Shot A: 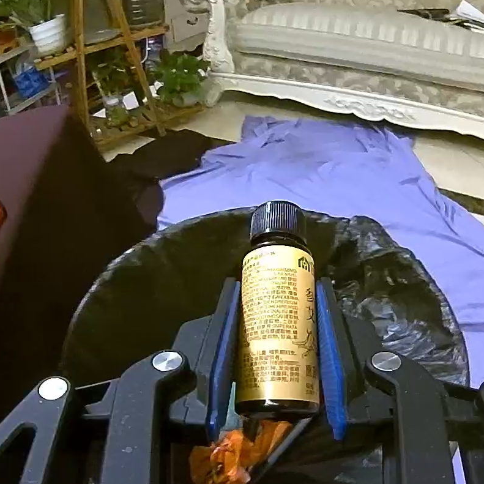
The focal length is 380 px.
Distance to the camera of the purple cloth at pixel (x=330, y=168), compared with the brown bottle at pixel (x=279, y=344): farther.
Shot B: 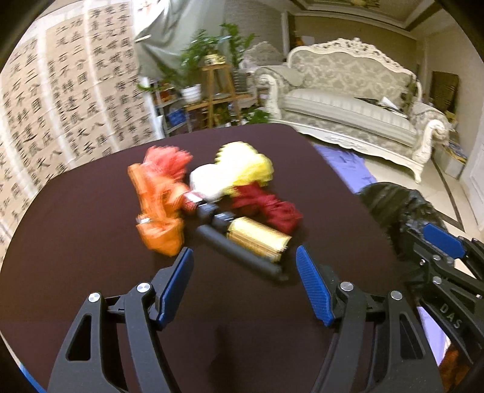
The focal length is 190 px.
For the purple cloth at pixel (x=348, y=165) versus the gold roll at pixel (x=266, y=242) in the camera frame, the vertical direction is up.
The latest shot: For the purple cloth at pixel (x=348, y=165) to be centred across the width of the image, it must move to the left.
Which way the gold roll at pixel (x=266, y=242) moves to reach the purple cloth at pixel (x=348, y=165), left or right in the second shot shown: right.
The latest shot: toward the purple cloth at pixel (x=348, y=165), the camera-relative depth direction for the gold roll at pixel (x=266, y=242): farther
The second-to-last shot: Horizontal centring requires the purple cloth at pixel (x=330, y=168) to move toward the left.
